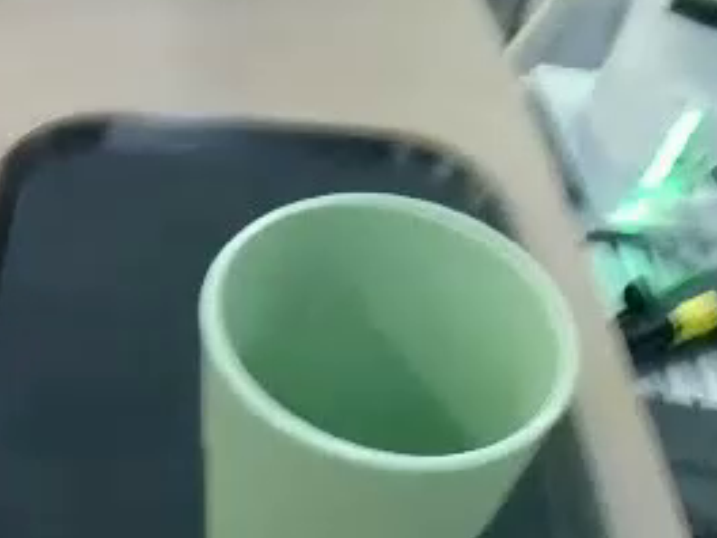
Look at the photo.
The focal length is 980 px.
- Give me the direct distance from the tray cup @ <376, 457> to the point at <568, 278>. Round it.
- 0.34 metres.
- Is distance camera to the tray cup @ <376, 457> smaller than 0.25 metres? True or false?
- True.
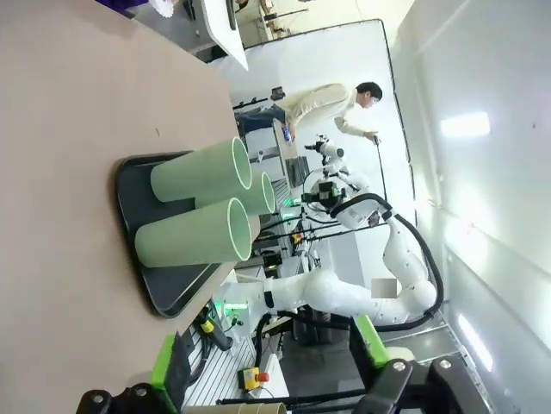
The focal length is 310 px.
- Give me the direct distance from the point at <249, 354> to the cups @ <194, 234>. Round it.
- 0.89 metres.
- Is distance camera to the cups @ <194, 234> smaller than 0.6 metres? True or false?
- True.
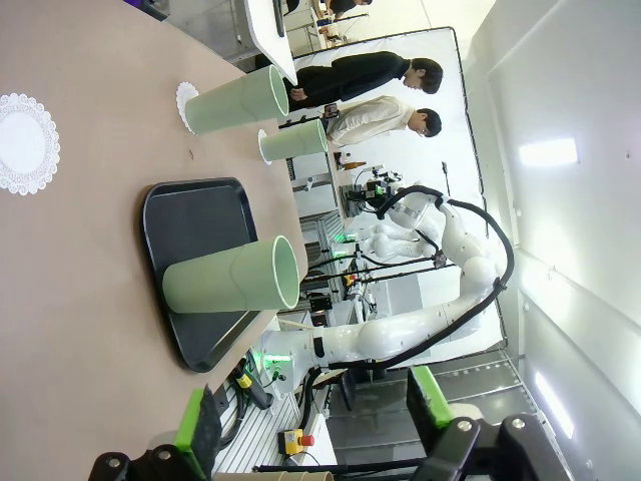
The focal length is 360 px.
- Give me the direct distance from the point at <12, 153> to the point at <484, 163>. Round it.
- 4.00 metres.
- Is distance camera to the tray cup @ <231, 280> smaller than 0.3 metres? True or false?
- False.
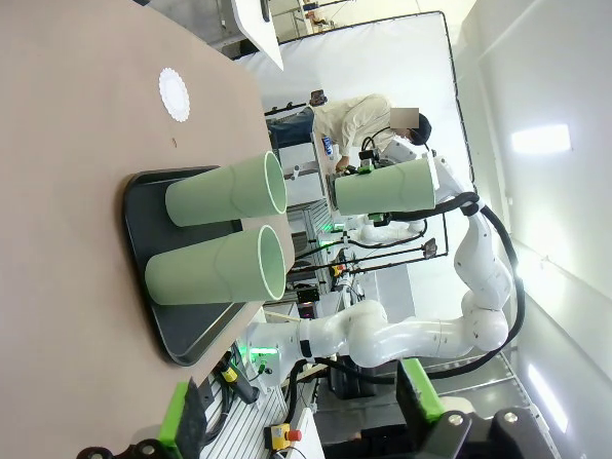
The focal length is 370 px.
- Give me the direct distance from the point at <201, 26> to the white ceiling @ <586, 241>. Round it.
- 3.13 metres.
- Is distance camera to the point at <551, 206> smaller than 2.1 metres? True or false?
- False.
